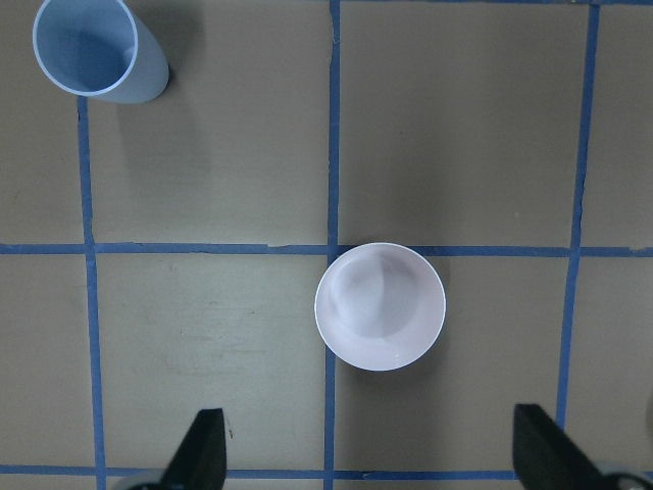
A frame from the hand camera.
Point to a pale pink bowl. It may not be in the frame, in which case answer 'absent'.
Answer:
<380, 307>
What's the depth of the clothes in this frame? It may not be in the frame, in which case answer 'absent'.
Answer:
absent
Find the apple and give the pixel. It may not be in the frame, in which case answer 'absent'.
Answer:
absent
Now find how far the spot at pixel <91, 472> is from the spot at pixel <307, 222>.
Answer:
That's roughly 35.3 cm.
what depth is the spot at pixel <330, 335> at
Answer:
Approximately 44.6 cm.
